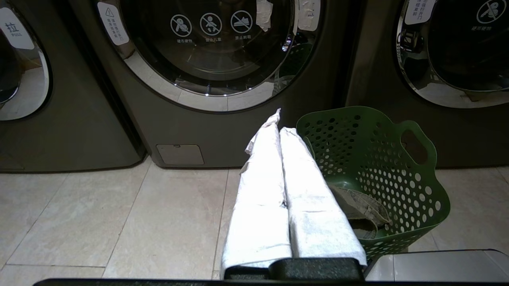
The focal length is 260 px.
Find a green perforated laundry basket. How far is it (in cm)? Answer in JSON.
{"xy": [350, 135], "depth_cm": 82.4}
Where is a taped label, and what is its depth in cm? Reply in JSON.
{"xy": [108, 11], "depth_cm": 60.3}
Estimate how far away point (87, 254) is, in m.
0.811
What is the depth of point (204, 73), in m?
0.732
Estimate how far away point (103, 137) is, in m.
0.915
